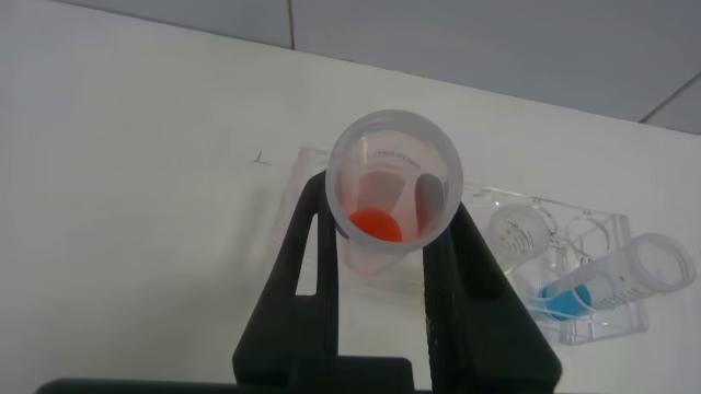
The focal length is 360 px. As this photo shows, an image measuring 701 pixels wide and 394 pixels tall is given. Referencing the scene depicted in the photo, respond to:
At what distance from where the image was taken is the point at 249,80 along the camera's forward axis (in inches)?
14.95

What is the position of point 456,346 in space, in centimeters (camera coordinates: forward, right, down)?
(7.2, 2.2, 2.9)

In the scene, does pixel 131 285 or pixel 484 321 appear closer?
pixel 484 321

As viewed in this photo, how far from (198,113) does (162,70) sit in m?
0.075

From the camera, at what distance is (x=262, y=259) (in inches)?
11.41

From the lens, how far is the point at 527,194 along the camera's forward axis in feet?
1.110

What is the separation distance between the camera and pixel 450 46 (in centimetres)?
36.2

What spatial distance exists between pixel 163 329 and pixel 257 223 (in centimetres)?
10.6

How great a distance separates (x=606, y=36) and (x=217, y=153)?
0.375 meters

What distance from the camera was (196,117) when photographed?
352 millimetres

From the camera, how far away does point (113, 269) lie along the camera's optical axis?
279 mm

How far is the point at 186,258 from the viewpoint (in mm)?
287

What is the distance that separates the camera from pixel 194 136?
1.123 ft

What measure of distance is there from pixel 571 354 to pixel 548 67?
27.1cm

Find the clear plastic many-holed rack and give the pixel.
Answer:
(571, 263)

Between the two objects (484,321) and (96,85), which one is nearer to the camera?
(484,321)

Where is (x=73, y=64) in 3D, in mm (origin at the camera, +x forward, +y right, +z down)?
(375, -292, -146)

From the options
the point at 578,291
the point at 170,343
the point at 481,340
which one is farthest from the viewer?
the point at 170,343
